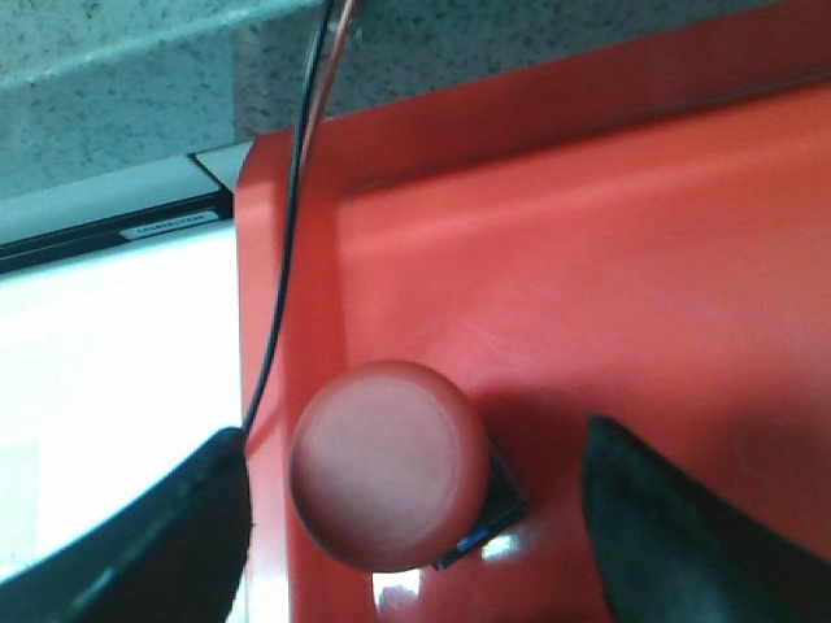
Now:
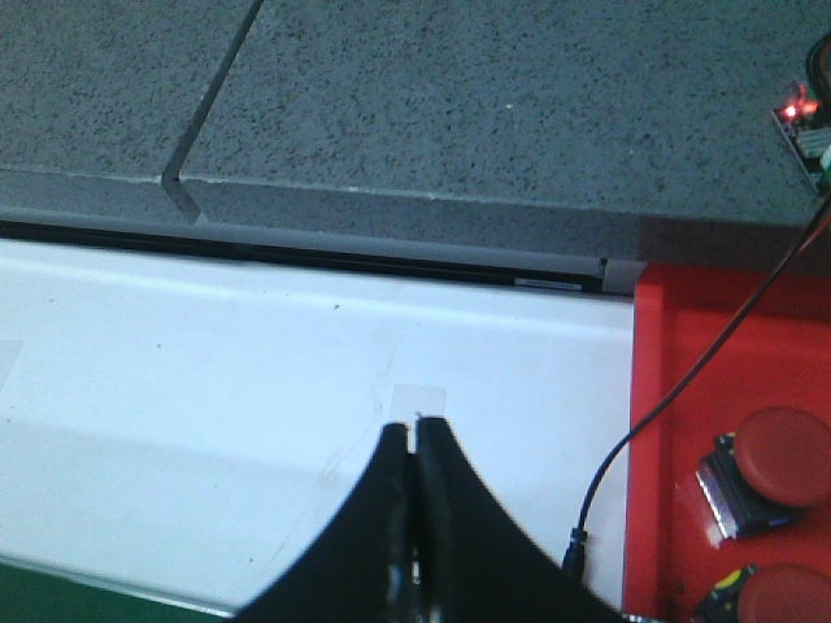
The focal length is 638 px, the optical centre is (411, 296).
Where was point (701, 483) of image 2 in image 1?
hidden
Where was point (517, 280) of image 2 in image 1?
[126, 231]
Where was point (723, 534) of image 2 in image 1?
hidden
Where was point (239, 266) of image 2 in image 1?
out of view
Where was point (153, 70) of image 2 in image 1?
out of view
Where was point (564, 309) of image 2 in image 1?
[192, 253]
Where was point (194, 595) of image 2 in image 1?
out of view
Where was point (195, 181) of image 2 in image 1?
out of view
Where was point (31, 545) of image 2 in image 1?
out of view
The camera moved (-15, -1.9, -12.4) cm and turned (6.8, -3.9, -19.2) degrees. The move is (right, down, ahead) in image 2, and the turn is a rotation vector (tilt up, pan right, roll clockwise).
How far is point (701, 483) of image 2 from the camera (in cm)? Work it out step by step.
Same point in image 1: hidden, so can't triangulate
Depth ≈ 30.5 cm
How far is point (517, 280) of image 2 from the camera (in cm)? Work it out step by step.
Same point in image 1: (126, 231)
Lens distortion: small
With the camera's turn undone = (126, 231) rotated by (-6.8, 3.9, 19.2) degrees = (202, 227)
Shift in x = 202 - 517 = -315 px
Pixels from centre = 202 - 411 = -209 px
Depth = (focal length * move right - pixels from centre * move ahead) / shift = (638 * (-15) - (-209) * (-12.4)) / (-315) = (-9570 - 2591.6) / (-315) = -12161.6 / (-315) = 38.6 cm
